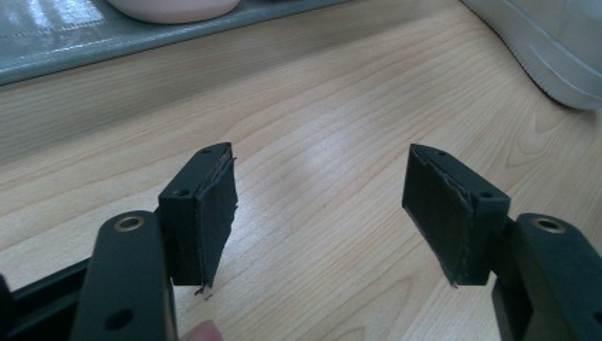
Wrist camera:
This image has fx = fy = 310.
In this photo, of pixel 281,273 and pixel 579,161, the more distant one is pixel 579,161.
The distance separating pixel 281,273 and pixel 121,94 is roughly 0.130 meters.
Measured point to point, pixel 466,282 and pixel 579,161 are 0.284 meters apart.
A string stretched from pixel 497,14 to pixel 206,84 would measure 0.341 meters.
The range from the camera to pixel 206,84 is 0.189 meters.
